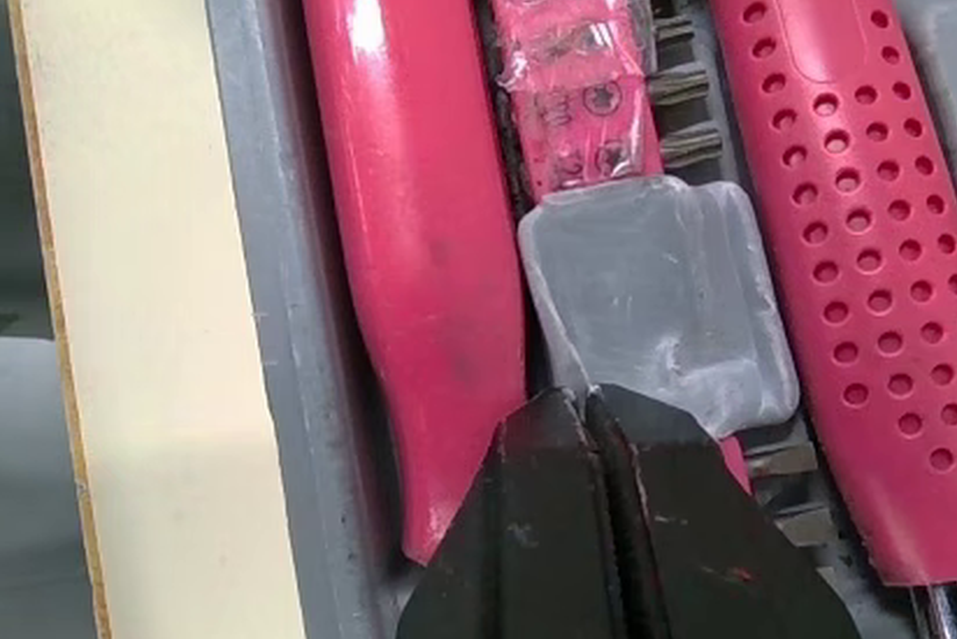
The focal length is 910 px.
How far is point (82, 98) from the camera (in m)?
0.118
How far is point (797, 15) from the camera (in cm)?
10.1
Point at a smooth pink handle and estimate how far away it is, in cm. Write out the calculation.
Pixel: (396, 52)
Edges: (337, 212), (502, 185)
Size in the image = sqrt((502 - 337)^2 + (212 - 185)^2) = 167 px
True size: about 1.9 cm
Distance = focal length * true size / size in the image = 910 * 1.9 / 167 = 10.4 cm
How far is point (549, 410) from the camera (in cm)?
9.4
